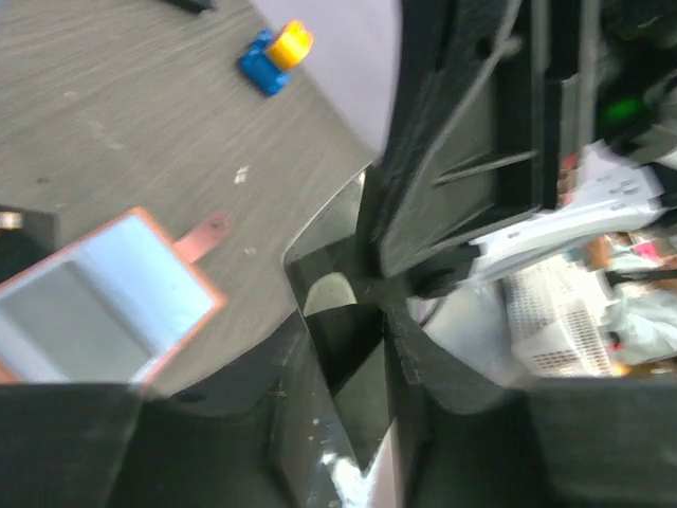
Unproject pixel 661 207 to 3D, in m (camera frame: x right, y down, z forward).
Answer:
(0.324, -0.046, 0.439)

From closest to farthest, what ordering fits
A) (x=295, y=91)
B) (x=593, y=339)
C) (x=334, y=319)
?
(x=334, y=319), (x=295, y=91), (x=593, y=339)

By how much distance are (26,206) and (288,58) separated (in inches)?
13.36

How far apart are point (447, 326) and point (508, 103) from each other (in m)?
0.561

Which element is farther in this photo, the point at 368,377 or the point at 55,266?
the point at 55,266

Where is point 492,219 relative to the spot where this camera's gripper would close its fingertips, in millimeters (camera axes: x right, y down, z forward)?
(55, -32, 22)

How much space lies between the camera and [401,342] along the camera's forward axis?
0.104 meters

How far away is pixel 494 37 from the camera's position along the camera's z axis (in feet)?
0.475

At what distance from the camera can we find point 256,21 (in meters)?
0.645

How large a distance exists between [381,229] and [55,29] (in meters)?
0.395

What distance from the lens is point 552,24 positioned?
0.540 feet

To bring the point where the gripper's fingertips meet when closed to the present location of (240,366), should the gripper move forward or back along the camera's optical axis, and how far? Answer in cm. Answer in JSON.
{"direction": "back", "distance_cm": 5.7}

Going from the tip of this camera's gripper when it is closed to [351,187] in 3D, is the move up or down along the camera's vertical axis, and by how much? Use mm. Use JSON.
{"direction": "up", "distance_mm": 39}

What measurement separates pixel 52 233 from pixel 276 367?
0.961 feet

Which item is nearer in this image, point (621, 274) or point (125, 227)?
point (125, 227)

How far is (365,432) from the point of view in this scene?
0.487 feet

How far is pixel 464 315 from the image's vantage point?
74.6cm

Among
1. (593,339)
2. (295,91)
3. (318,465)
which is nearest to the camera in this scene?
(318,465)

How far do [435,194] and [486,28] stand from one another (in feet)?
0.185

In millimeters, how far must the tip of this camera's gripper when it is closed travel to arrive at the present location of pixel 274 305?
304

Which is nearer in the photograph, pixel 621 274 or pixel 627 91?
pixel 627 91

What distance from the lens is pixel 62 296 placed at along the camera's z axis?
0.297 metres

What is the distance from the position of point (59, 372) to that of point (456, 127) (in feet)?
0.872

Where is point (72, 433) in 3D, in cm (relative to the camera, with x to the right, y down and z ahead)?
(-1.9, 1.3, 3.3)

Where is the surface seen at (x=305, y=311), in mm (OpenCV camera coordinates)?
(-9, 16, 130)

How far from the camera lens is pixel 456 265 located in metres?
0.450

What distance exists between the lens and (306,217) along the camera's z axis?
0.540 metres
